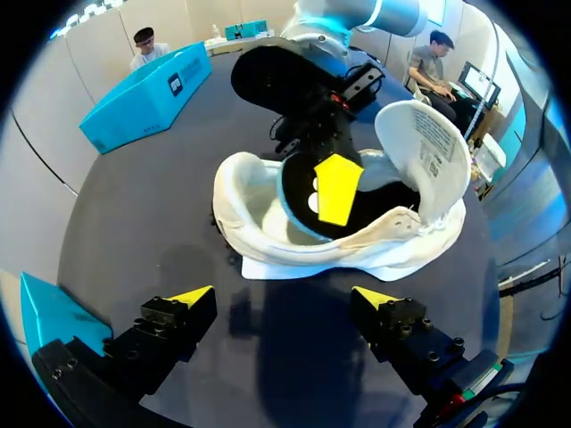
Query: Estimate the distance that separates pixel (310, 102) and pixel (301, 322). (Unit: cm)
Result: Roughly 20.6 cm in a straight line.
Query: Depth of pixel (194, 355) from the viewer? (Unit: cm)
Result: 15.3 cm.
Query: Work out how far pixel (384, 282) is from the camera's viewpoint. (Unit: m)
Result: I'd estimate 0.182 m.
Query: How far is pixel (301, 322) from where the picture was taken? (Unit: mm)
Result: Estimated at 171 mm.
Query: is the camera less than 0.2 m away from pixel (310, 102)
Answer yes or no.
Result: Yes
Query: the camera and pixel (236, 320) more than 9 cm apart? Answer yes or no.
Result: Yes
